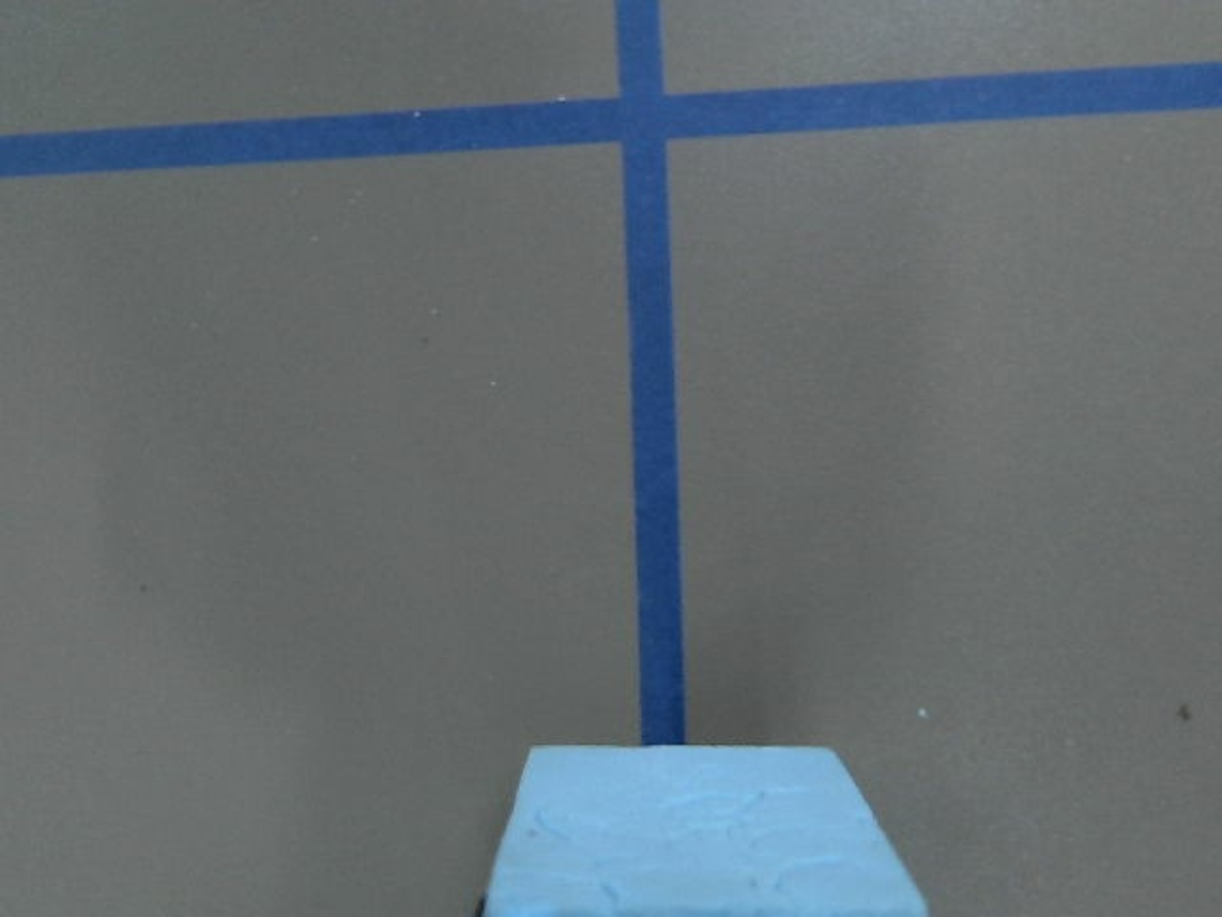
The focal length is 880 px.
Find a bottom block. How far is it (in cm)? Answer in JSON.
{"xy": [669, 830], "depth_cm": 13.8}
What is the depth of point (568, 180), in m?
0.199
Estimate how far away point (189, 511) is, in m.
0.206
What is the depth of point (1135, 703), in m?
0.192
